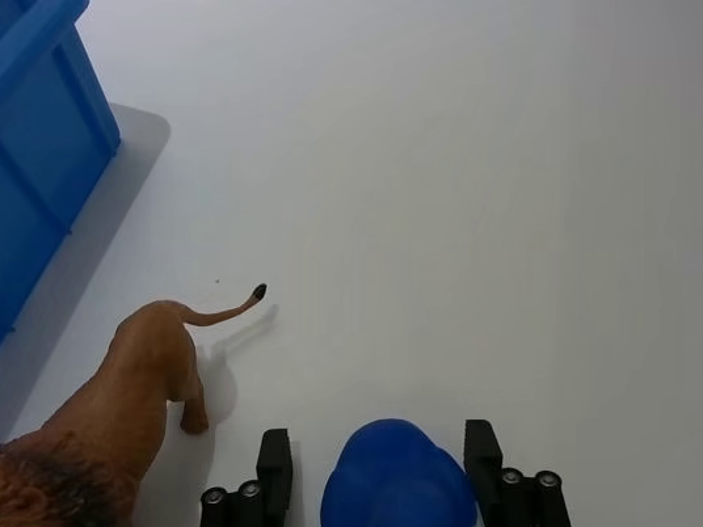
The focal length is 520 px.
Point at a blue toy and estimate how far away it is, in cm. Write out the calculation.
Location: (399, 494)
Opposite edges: (325, 488), (469, 486)
Size in the image = sqrt((469 - 325)^2 + (488 - 486)^2) = 144 px
True size: about 4.4 cm
Distance = focal length * true size / size in the image = 520 * 4.4 / 144 = 15.9 cm
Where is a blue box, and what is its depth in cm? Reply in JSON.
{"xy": [32, 130], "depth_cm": 18.4}
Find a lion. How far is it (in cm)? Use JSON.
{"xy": [32, 501], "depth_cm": 10.7}
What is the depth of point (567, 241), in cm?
23.0
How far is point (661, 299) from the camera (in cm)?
21.8
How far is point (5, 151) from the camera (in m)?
0.172
